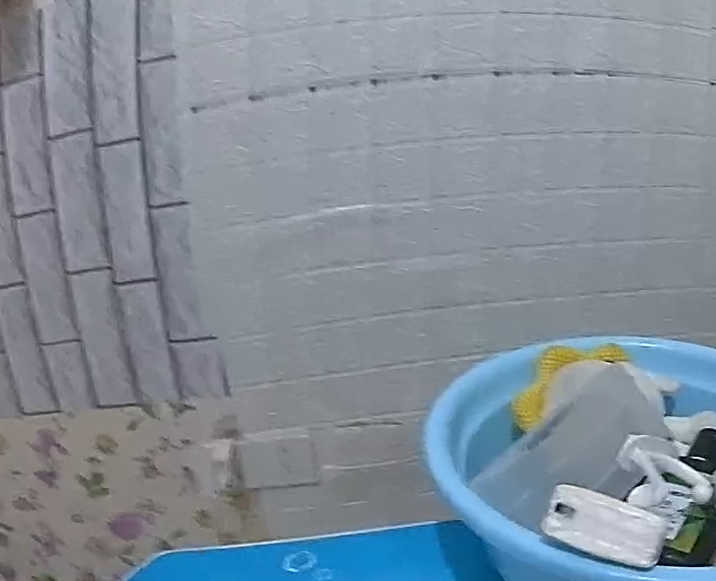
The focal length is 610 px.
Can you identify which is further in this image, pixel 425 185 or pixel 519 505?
pixel 425 185

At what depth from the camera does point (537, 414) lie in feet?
1.204

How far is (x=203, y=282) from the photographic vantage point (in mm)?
810

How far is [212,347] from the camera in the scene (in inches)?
33.03

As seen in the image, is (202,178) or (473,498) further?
(202,178)

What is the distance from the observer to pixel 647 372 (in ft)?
1.307

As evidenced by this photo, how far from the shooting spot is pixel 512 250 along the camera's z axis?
79.3 centimetres

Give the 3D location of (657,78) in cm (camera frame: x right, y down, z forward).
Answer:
(37.6, -30.4, 70.9)

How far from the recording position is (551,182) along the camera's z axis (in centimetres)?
76.2

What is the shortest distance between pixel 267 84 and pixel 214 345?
358 millimetres

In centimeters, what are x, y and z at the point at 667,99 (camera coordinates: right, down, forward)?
(39.5, -27.9, 71.7)

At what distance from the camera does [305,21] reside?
701 millimetres

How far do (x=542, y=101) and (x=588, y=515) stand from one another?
0.633 m

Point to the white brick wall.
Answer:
[532, 10]

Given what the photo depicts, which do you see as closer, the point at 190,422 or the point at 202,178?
the point at 202,178

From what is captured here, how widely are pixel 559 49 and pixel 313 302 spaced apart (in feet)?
1.510

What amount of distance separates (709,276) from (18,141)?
1013 mm

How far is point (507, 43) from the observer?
70.6 centimetres
